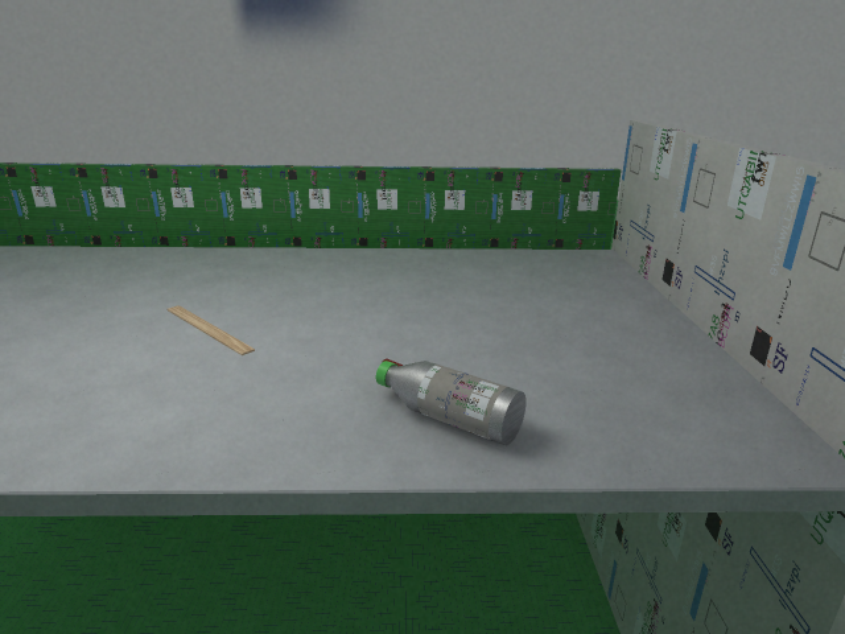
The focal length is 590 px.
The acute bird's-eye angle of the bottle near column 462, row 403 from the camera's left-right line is 34 degrees.
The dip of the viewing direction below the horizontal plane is 23 degrees.
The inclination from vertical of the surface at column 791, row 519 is 0 degrees.
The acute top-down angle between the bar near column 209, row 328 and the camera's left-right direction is 43 degrees.
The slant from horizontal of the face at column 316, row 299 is 0 degrees.
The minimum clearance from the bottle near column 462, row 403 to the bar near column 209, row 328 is 8.7 inches.
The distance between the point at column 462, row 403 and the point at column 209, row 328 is 18.1 inches.
